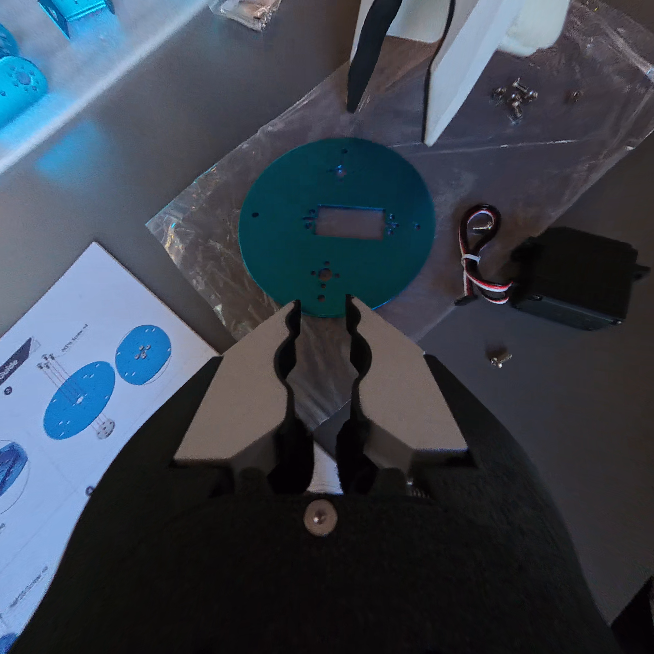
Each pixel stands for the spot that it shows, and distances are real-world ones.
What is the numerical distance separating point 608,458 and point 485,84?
0.743 ft

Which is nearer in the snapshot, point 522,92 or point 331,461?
point 331,461

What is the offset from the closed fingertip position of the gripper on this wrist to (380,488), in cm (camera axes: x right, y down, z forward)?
(1.1, 4.8, -9.5)

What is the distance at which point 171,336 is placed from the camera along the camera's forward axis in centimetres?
16.6

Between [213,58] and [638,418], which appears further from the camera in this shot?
[213,58]

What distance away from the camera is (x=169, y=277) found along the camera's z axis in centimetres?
17.5

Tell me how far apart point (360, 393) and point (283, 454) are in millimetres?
27

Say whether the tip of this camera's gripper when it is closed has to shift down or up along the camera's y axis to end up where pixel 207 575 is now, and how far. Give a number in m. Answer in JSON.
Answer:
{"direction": "down", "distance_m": 0.053}

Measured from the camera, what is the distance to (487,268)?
0.506ft

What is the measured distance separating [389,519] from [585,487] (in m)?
0.14

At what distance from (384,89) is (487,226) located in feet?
0.39

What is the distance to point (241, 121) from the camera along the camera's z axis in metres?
0.19

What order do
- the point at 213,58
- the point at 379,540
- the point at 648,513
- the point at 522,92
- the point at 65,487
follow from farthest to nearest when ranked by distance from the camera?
the point at 213,58
the point at 522,92
the point at 65,487
the point at 648,513
the point at 379,540

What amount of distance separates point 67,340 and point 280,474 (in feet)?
0.52

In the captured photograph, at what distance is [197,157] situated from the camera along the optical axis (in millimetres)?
191

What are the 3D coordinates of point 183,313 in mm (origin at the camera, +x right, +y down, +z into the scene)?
(-88, -8, 169)

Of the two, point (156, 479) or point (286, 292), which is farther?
point (286, 292)

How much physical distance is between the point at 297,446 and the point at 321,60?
260 mm

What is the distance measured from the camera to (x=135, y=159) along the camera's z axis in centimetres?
19.7

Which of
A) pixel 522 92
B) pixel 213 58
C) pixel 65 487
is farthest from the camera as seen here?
pixel 213 58

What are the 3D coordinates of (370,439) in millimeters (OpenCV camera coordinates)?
(11, 29, 70)

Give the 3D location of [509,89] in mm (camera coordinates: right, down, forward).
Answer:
(116, -152, 175)

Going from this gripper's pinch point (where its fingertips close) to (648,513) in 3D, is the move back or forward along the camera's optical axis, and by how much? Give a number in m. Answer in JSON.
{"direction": "back", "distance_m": 0.028}

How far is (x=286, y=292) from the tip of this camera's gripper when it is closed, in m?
0.03

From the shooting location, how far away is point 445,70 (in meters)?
0.12

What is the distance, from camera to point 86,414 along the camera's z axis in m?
0.16

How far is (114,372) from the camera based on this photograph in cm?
16.5
